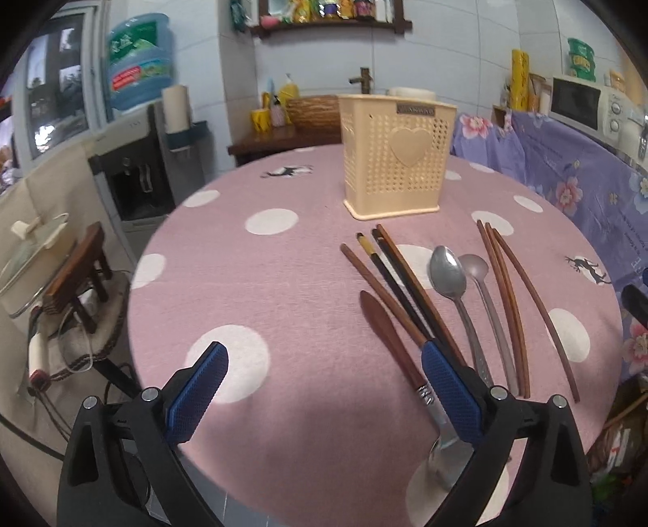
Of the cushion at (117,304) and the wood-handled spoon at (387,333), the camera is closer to the wood-handled spoon.
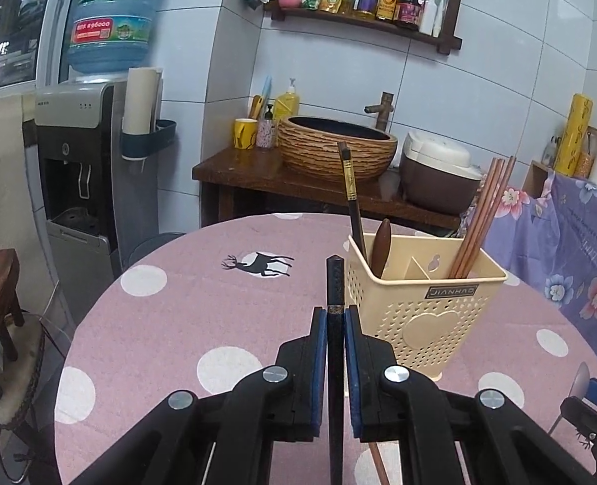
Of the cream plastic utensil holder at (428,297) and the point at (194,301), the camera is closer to the cream plastic utensil holder at (428,297).
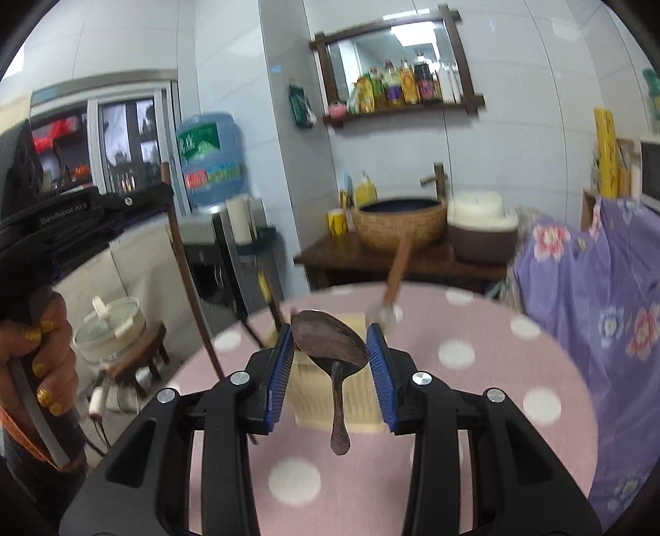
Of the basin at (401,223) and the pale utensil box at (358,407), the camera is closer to the pale utensil box.
